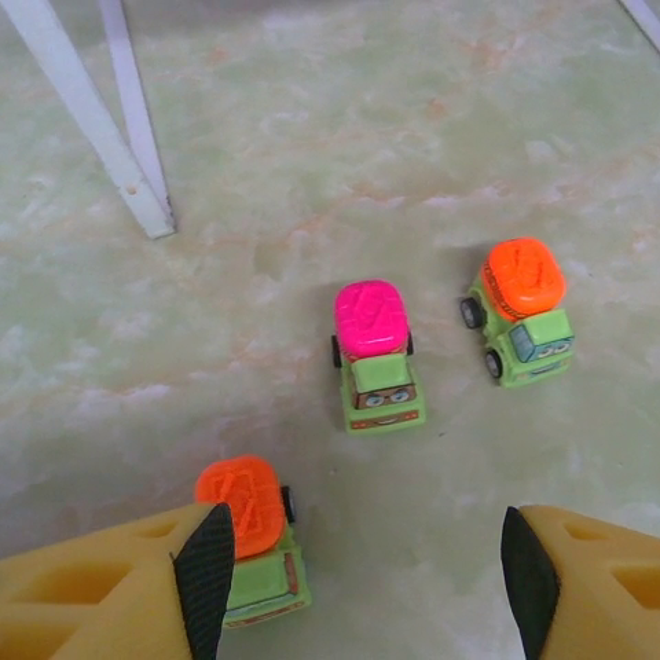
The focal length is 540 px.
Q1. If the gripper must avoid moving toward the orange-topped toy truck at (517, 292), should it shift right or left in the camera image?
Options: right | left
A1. left

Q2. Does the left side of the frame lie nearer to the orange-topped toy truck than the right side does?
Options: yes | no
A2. no

